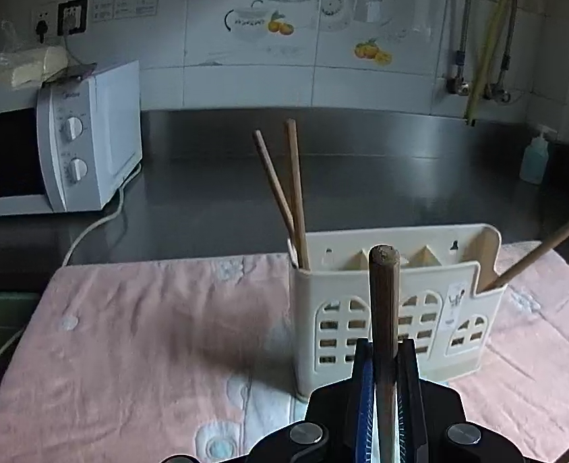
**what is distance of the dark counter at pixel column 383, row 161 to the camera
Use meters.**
Approximately 1.054m.

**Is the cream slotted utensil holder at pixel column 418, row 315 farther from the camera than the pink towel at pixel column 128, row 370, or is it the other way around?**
The pink towel.

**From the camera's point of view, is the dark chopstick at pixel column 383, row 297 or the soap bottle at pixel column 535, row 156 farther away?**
The soap bottle.

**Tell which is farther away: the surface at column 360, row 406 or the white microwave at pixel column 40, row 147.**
The white microwave at pixel column 40, row 147.

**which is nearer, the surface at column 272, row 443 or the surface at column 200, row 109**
The surface at column 272, row 443.

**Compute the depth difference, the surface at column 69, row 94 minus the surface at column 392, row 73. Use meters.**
Approximately -0.390m.

